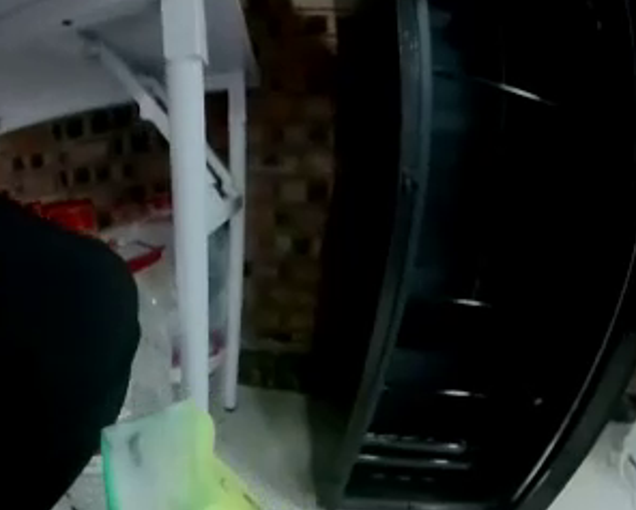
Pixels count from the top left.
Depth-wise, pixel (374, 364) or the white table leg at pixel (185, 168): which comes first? white table leg at pixel (185, 168)
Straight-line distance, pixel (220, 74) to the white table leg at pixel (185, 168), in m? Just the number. 0.385
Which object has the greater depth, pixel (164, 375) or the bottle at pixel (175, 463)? pixel (164, 375)
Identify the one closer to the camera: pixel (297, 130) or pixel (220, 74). pixel (220, 74)
